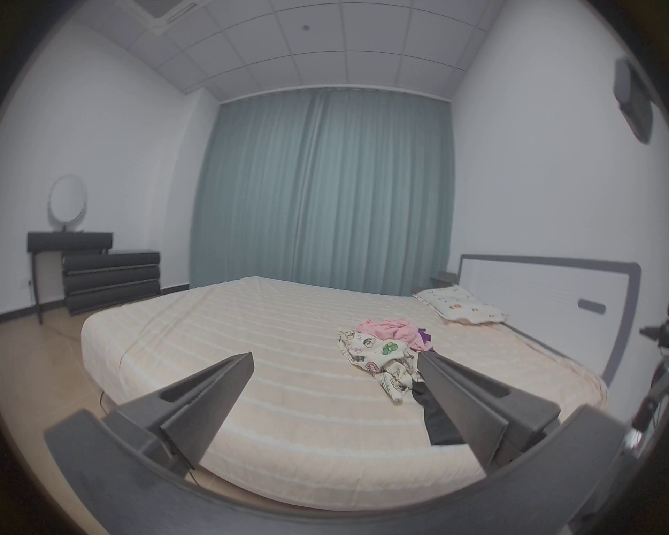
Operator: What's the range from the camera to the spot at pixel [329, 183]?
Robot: 1.864 m.
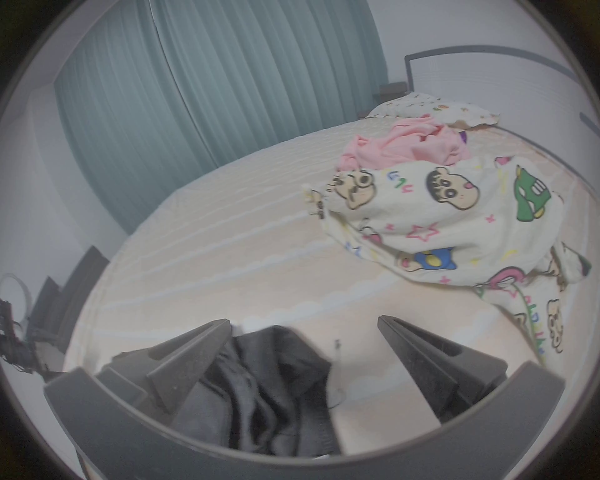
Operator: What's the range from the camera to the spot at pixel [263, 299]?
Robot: 0.167 m.
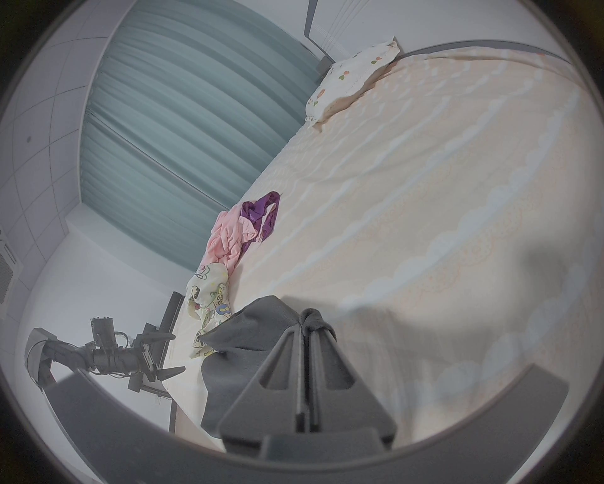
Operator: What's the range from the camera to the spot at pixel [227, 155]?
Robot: 1.376 m.
